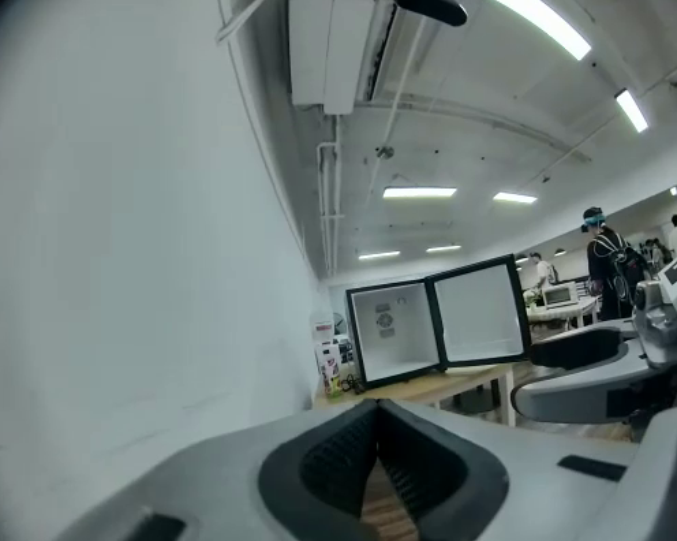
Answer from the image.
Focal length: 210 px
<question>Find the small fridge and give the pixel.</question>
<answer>(395, 334)</answer>
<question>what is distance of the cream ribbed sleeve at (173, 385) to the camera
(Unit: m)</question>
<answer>I can't see the cream ribbed sleeve here.</answer>
